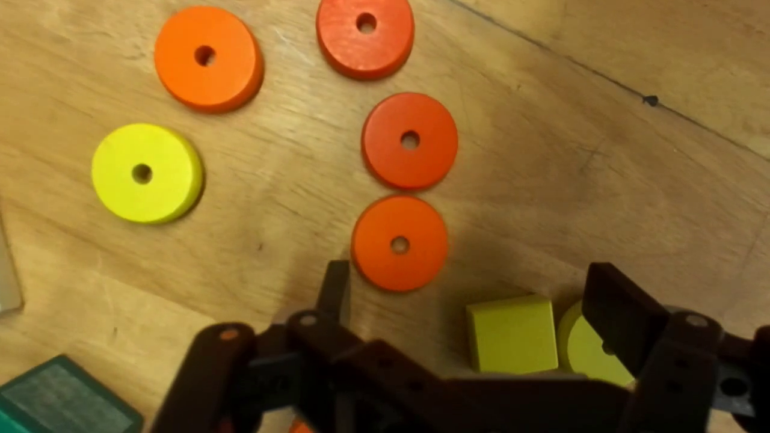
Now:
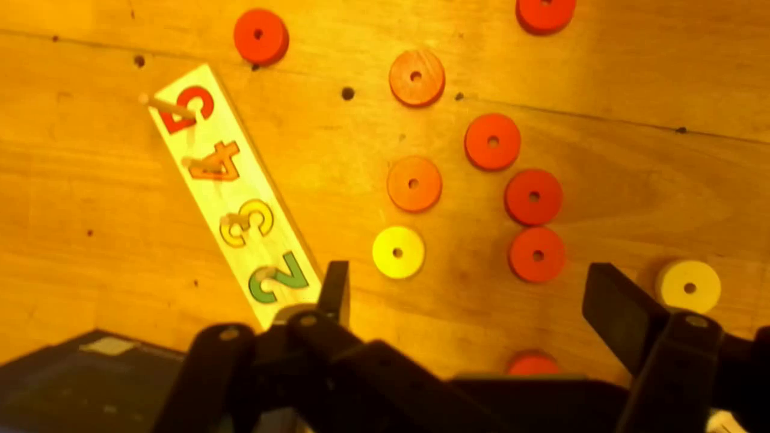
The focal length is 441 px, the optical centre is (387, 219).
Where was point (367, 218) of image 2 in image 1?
[111, 100]
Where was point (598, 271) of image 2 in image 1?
on the gripper
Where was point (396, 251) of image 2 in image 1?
[141, 171]
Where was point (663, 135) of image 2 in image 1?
[625, 100]
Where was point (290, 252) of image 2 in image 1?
out of view
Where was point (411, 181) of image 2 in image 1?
[204, 52]
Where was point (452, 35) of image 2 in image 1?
out of view
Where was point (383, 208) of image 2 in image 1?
[143, 89]
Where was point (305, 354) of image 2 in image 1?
on the gripper
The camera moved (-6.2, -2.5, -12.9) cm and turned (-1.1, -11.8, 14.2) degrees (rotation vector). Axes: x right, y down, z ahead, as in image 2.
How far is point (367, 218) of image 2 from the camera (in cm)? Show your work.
Match in image 1: (111, 100)
Lens distortion: small
With the camera's turn undone = (111, 100) rotated by (1.1, 11.8, -14.2) degrees = (204, 158)
Disparity in x = 204 - 367 = -163 px
Pixels from centre = 204 - 387 = -183 px
Depth = (focal length * move right - pixels from centre * move ahead) / disparity = (441 * (-6.2) - (-183) * (-12.9)) / (-163) = (-2734.2 - 2360.7) / (-163) = -5094.9 / (-163) = 31.3 cm
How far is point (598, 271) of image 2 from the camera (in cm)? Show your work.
Match in image 1: it moves with the camera, so can't triangulate
Estimated depth ~ 15.2 cm
